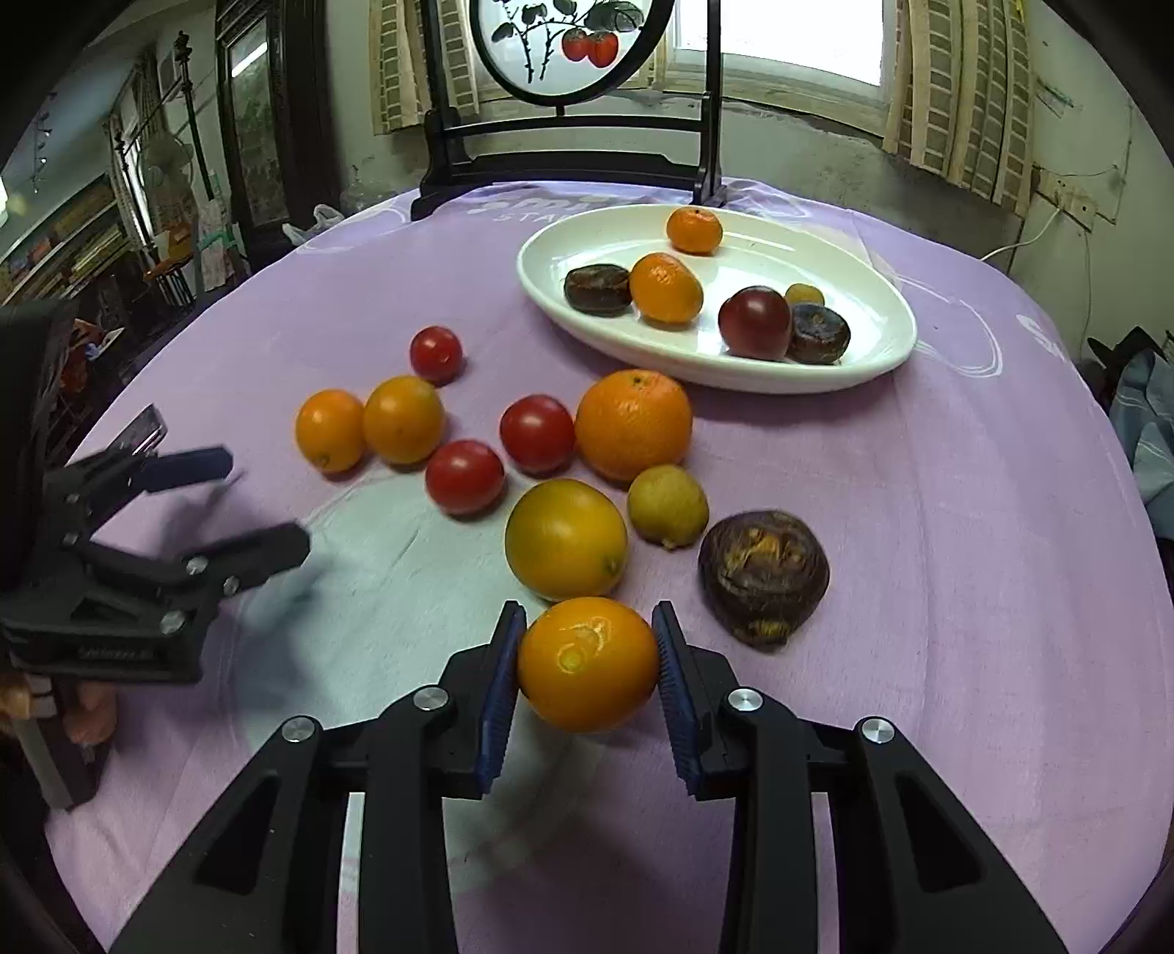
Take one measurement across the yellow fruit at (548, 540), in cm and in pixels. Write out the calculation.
True size ≈ 3.8 cm
Edges: (504, 546), (626, 531)
Size in pixels = √((626 − 504)² + (546 − 531)²) = 123 px
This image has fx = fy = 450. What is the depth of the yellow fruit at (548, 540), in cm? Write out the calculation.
Depth = focal length × true size / size in pixels = 450 × 3.8 / 123 = 13.9 cm
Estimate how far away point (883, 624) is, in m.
0.134
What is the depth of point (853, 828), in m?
0.050
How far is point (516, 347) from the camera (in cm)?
24.2
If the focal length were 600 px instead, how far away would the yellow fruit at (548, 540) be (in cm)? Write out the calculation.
Depth = focal length × true size / size in pixels = 600 × 3.8 / 123 = 18.5 cm
